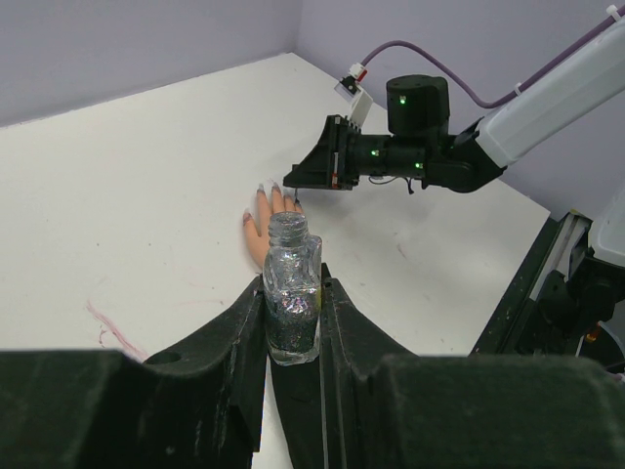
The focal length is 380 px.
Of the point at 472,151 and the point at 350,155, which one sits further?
the point at 350,155

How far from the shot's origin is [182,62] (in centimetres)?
74.5

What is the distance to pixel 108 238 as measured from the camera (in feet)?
1.576

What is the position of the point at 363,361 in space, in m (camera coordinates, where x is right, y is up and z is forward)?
(0.009, -0.023, 0.074)

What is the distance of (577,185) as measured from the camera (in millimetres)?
728

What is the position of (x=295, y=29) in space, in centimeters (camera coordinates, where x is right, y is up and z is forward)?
(-4.8, 51.6, 93.5)

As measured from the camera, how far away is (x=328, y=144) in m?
0.530

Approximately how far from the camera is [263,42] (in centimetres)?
88.0

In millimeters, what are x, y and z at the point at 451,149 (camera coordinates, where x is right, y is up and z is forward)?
(166, 109, 462)

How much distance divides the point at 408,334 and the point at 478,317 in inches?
4.67

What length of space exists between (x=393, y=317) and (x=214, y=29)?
2.145 feet

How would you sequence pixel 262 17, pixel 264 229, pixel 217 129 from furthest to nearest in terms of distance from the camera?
pixel 262 17
pixel 217 129
pixel 264 229

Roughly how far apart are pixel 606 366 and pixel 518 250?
0.208 metres

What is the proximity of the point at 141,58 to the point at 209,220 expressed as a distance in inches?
14.38

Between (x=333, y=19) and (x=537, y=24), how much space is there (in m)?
0.430

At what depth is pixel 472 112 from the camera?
778mm

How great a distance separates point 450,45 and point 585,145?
1.030ft

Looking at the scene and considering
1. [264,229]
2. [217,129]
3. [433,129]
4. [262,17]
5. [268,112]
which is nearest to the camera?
[433,129]

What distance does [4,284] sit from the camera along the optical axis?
16.22 inches

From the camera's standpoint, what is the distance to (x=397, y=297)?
523 millimetres

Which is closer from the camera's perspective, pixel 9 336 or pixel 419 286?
pixel 9 336

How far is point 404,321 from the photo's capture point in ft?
1.640
